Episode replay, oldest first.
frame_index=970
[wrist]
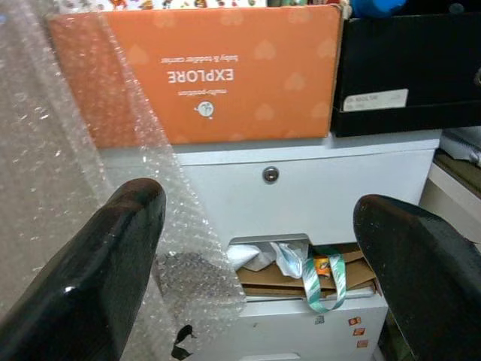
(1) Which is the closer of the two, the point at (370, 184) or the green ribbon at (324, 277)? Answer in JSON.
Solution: {"result": "point at (370, 184)"}
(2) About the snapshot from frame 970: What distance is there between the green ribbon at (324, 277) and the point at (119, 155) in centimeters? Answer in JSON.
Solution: {"result_cm": 37.3}
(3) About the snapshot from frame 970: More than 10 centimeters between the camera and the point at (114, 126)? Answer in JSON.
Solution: {"result": true}
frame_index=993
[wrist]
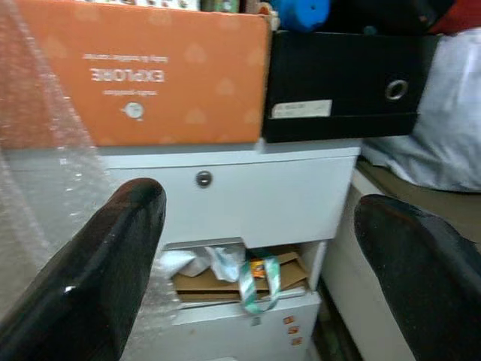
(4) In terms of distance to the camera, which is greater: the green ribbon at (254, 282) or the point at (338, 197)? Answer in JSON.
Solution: {"result": "green ribbon at (254, 282)"}
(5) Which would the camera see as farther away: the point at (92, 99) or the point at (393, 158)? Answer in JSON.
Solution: {"result": "point at (393, 158)"}
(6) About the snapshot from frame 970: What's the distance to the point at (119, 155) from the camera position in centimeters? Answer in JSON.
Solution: {"result_cm": 32.3}
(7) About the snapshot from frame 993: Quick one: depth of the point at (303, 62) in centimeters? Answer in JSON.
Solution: {"result_cm": 34.5}
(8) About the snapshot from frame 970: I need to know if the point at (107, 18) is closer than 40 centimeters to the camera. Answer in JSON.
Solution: {"result": true}
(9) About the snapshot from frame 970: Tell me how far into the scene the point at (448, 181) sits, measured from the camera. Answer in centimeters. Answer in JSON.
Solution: {"result_cm": 39.2}
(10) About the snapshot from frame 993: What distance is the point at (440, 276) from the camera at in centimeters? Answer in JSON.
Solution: {"result_cm": 6.4}
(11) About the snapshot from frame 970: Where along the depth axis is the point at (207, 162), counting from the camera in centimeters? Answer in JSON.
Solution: {"result_cm": 36.9}
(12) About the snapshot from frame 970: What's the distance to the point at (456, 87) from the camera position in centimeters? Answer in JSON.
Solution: {"result_cm": 34.5}
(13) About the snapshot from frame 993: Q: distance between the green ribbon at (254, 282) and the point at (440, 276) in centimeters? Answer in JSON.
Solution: {"result_cm": 50.7}
